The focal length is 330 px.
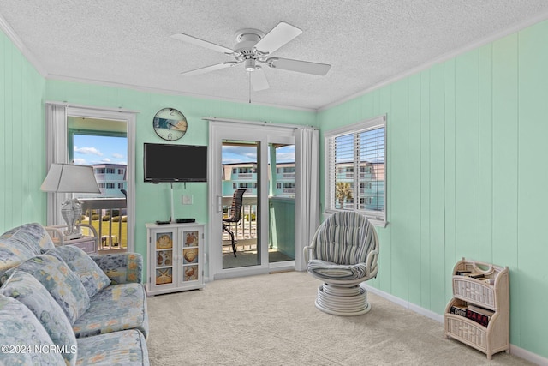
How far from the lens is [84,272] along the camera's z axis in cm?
237

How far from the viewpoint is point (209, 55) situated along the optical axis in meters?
3.06

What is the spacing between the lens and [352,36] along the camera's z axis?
266cm

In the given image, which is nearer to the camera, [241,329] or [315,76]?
[241,329]

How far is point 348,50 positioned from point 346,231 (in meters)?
1.94

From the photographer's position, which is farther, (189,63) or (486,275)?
(189,63)

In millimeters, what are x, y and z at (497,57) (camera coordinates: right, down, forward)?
(1791, -1004, 2623)

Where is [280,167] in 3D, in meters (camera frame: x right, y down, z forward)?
(0.10, -0.24, 5.05)

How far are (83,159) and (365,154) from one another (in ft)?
12.0

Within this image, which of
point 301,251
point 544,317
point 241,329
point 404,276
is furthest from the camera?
point 301,251

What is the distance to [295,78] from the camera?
3734 mm

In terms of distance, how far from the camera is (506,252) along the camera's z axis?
2543 millimetres

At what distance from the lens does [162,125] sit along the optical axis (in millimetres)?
4227

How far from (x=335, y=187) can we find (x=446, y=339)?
8.29 feet

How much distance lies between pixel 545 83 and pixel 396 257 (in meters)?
2.10

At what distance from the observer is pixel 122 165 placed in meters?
4.46

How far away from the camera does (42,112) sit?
11.7ft

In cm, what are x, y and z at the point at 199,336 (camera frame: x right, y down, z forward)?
(-63, 130, 278)

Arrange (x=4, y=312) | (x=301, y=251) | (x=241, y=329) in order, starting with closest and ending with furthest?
(x=4, y=312) → (x=241, y=329) → (x=301, y=251)

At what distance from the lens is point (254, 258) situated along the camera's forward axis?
4836 mm

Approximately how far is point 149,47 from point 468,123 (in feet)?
9.46

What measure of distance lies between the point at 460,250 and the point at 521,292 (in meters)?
0.55

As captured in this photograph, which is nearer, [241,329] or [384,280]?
[241,329]
